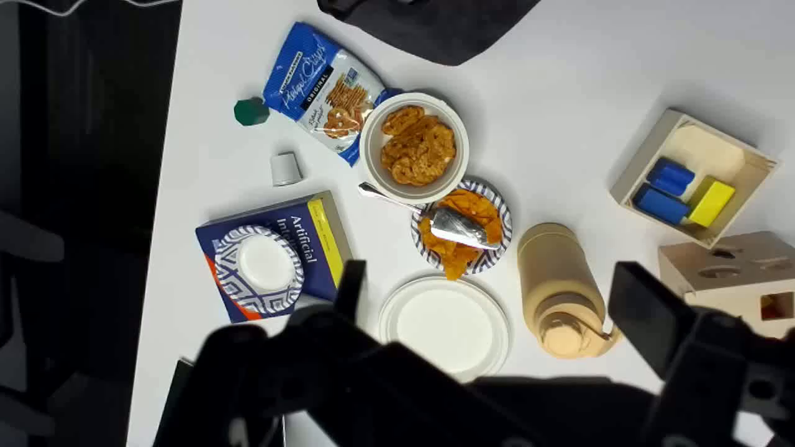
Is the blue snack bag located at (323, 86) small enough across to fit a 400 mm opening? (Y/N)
Y

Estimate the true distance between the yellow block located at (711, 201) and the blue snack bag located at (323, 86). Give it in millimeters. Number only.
554

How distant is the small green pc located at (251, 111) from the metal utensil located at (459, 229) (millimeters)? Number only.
357

